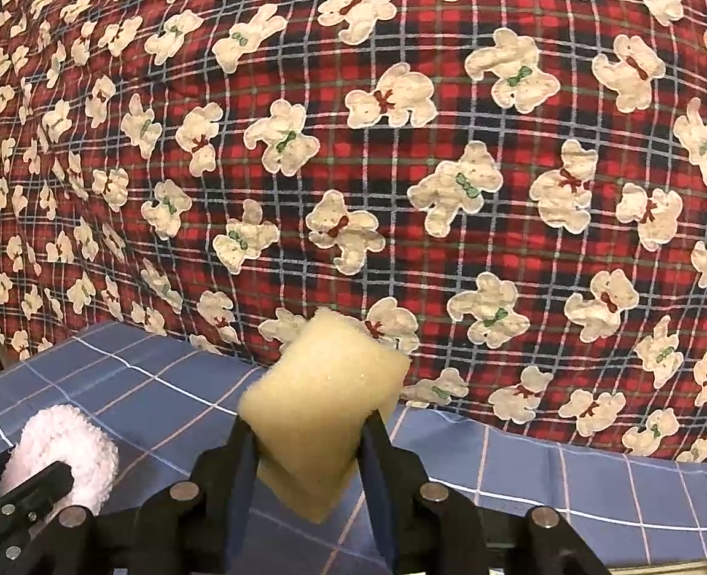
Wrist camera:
depth at the point at <99, 167> (cm): 38.7
lens-to-point at <425, 258> distance (cm): 31.8
the point at <12, 373> distance from the point at <99, 167> (cm): 29.0
closest to lens, the point at <280, 414> or the point at <467, 389>: point at <280, 414>
the point at <12, 373> observed depth (cm): 31.5
Euclidean distance the point at <280, 414> to the point at <467, 389> (cm): 28.8
